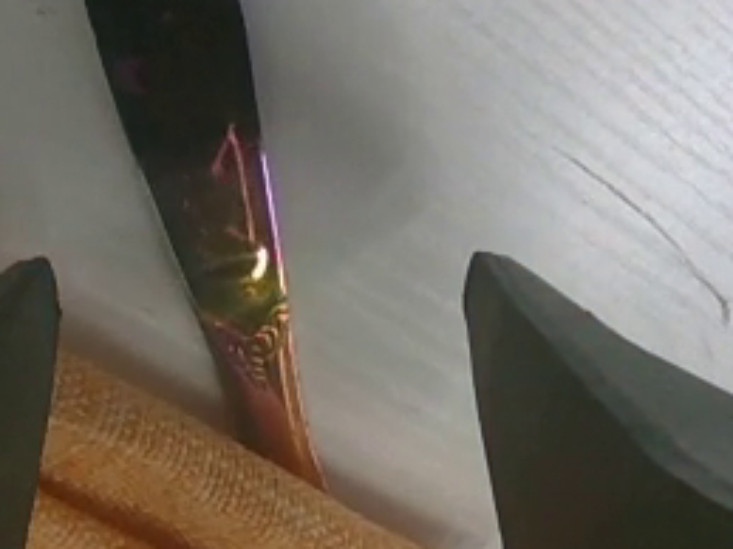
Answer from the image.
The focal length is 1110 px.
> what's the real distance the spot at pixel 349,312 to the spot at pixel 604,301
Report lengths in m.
0.044 m
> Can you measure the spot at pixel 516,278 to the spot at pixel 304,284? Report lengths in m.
0.050 m
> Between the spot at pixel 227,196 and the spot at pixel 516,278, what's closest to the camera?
The spot at pixel 516,278
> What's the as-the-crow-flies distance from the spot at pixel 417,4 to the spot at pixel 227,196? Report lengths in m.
0.040 m
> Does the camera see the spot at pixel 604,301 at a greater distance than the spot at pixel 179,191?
Yep
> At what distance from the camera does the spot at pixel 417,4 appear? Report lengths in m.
0.153 m
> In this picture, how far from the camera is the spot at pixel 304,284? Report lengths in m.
0.179 m
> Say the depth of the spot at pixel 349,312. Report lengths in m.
0.184 m
